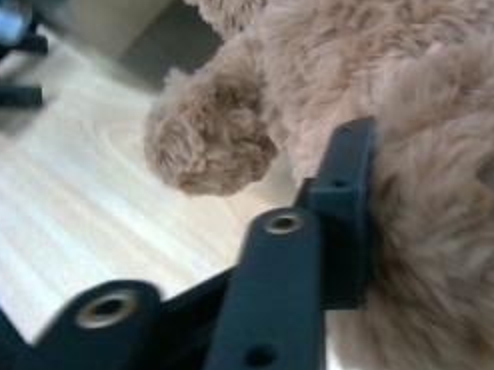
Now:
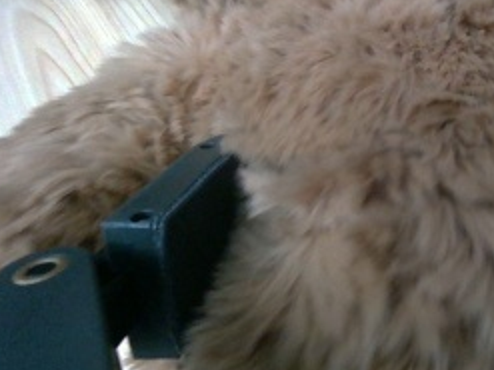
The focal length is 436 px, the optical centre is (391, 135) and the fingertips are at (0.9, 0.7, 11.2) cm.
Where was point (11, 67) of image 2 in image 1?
[116, 162]
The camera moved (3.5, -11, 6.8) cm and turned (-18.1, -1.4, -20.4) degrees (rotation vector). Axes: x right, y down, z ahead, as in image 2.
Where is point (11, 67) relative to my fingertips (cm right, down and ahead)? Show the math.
Same point in image 1: (116, 162)
Lens distortion: small
Without the rotation = (116, 162) rotated by (18.1, 1.4, 20.4) degrees = (146, -78)
Disparity in y = -78 - 67 = -145 px
Pixels from centre = -78 - 135 = -213 px
Depth = (focal length * move down - pixels from centre * move ahead) / disparity = (436 * (-11) - (-213) * 6.8) / (-145) = (-4796 - (-1448.4)) / (-145) = -3347.6 / (-145) = 23.1 cm
Right of the camera ~ -20.4 cm
Down from the camera ~ -3.7 cm
Offset = (right, down, depth) - fingertips = (-20.4, -3.7, 23.1) - (0.9, 0.7, 11.2) = (-21.3, -4.4, 11.9) cm
If I closed now, would that point be between the fingertips? no
